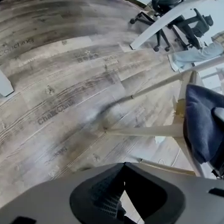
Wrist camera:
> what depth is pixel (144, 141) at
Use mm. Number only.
614
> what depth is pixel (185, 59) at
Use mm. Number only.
955
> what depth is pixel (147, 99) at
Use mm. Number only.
701
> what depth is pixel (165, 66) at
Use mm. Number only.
991
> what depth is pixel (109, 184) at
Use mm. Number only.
74
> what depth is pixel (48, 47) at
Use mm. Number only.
420
